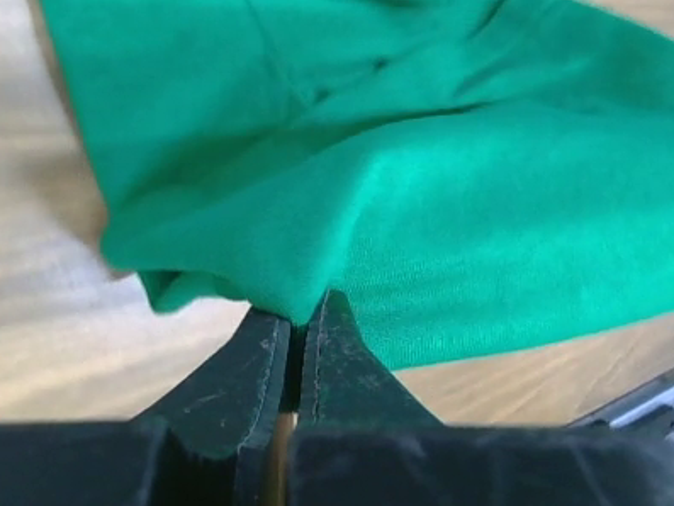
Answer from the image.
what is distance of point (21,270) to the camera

Roughly 9.4 inches.

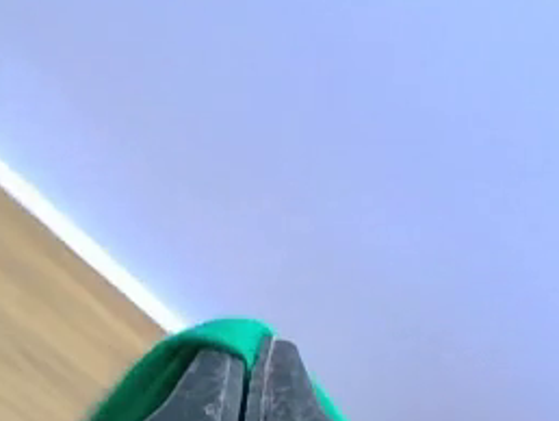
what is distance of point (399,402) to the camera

Roughly 35.8 inches.

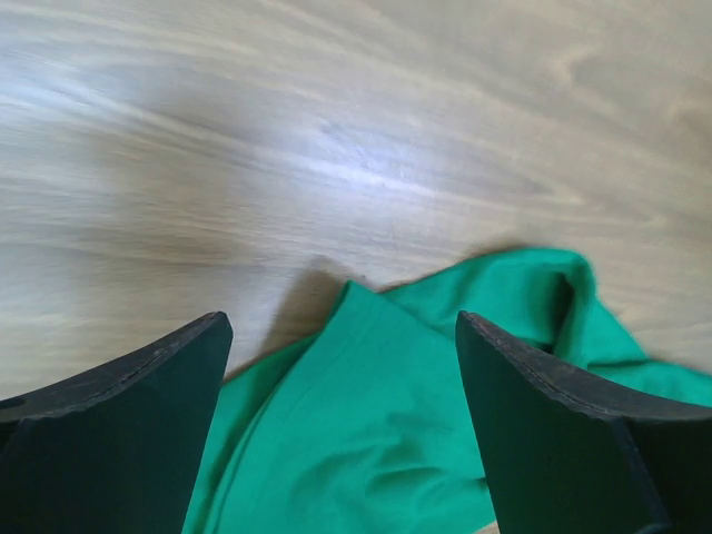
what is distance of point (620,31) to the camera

Roughly 10.1 inches.

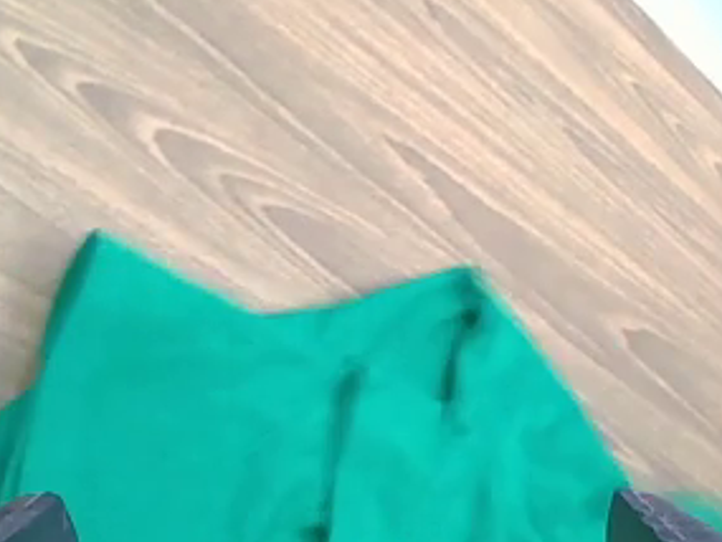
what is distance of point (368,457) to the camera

Roughly 17.5 inches.

